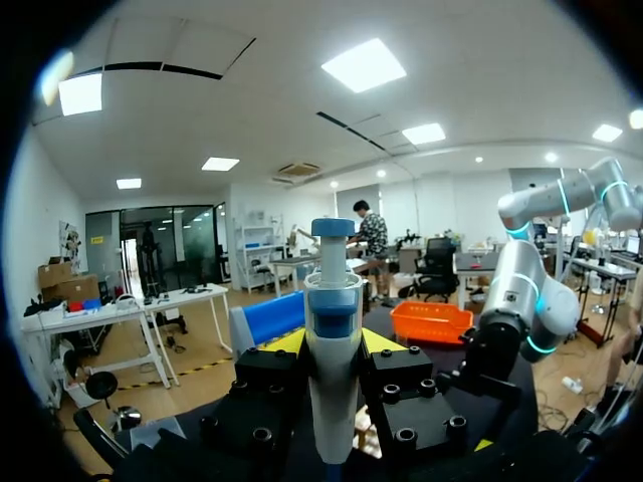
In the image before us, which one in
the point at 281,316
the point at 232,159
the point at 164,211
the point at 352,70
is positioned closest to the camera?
the point at 281,316

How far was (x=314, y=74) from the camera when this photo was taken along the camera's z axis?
1.48 metres

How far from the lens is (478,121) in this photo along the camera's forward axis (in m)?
2.07

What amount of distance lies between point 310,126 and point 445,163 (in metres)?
3.02

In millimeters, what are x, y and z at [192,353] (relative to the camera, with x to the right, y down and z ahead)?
(-1530, 1121, 1770)

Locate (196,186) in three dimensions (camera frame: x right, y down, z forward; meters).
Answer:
(-3.257, -1.570, 4.201)

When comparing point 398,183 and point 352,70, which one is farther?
point 398,183

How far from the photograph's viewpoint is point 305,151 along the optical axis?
338.9cm

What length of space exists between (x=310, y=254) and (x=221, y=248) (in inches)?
121.35

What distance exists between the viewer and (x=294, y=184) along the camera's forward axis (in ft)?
17.21

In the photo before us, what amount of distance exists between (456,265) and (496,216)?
11.327 ft

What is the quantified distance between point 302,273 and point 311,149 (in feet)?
10.60

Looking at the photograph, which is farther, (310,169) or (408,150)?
(310,169)

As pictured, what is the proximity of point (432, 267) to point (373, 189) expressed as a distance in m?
3.57

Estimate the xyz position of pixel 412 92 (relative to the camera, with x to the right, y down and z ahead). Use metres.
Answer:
(0.878, -1.742, 1.739)

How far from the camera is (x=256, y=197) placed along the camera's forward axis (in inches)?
193.35

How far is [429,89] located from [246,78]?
186.8 centimetres

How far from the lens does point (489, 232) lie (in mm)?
4032

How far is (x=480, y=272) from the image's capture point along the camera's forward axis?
5.034 ft

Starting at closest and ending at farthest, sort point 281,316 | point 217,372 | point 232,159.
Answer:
point 281,316, point 217,372, point 232,159

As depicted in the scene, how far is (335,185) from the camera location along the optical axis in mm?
5640

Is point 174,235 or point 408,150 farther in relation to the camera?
point 174,235

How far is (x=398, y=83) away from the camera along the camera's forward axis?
1.61 meters
